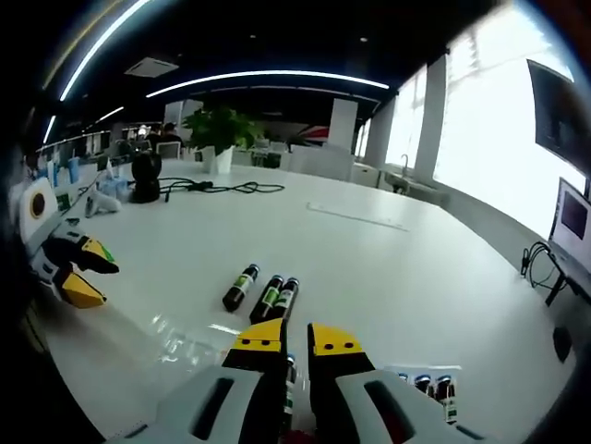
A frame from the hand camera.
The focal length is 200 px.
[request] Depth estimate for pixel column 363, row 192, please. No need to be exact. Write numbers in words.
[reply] Three feet.
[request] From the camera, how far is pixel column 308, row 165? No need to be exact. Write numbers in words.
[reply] Five feet.
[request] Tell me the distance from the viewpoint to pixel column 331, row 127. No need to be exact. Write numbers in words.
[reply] Seventeen feet.
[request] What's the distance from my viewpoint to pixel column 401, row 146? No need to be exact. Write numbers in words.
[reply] Ten feet.
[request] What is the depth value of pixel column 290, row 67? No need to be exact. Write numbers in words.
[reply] Eleven feet.
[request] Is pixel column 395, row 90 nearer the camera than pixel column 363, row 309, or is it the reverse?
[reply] Pixel column 363, row 309.
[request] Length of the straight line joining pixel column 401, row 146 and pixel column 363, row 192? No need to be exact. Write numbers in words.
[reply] Nine feet.
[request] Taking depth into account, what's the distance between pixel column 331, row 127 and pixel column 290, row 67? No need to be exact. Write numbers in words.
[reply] Eight feet.
